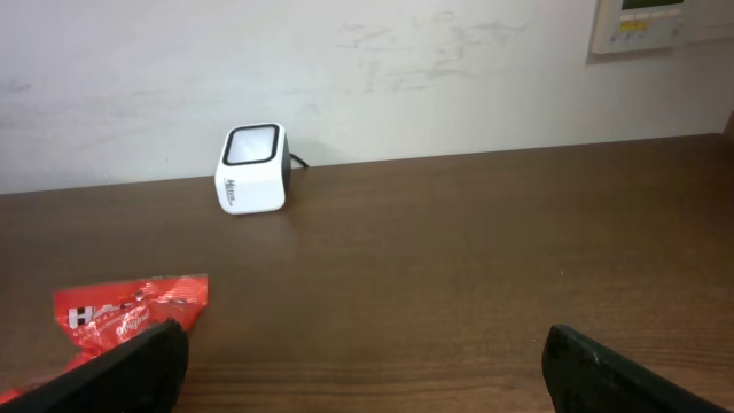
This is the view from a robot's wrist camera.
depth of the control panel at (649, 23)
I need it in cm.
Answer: ~54.9 centimeters.
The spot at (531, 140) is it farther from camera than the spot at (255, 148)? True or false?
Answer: True.
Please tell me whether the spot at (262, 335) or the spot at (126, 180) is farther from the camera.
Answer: The spot at (126, 180).
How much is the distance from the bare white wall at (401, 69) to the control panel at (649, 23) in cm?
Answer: ~37.3 centimeters.
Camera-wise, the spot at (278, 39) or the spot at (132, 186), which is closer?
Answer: The spot at (278, 39).
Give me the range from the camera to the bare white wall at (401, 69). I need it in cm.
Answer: ~57.0 centimeters.
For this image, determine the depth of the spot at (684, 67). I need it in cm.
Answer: ~58.3 centimeters.
